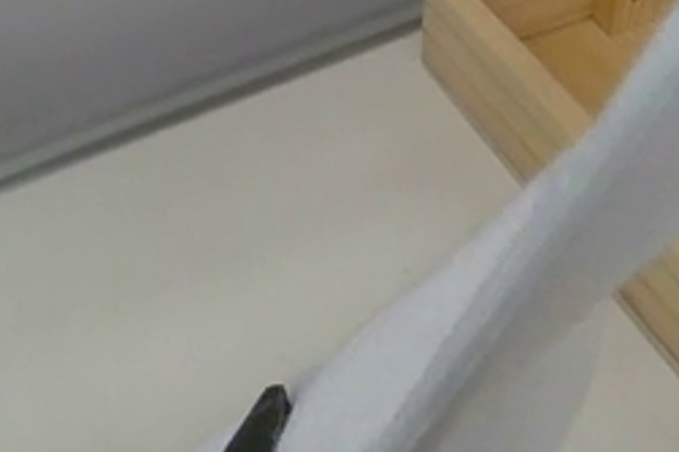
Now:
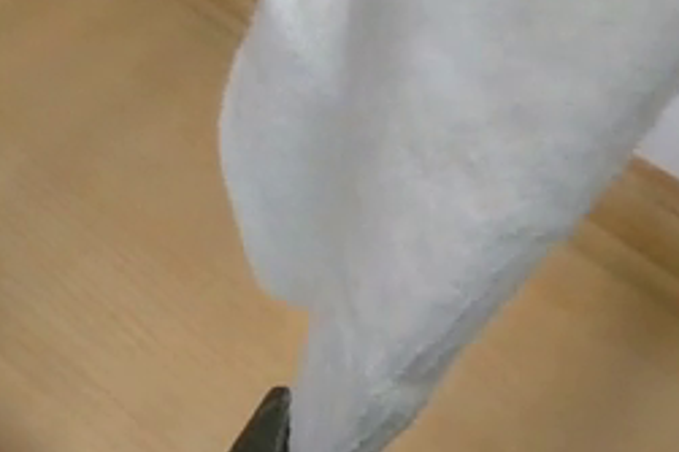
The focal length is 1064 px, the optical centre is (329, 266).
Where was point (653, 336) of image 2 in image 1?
out of view
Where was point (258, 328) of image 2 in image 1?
out of view
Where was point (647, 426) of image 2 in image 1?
out of view
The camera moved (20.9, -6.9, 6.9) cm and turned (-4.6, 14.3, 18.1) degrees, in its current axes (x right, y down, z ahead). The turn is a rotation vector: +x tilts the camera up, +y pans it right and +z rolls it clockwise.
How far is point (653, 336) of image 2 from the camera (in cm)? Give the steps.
Match in image 1: out of view, so can't triangulate
Depth ≈ 38.0 cm
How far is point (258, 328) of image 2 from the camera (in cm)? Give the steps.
Match in image 1: out of view, so can't triangulate
Depth ≈ 38.5 cm
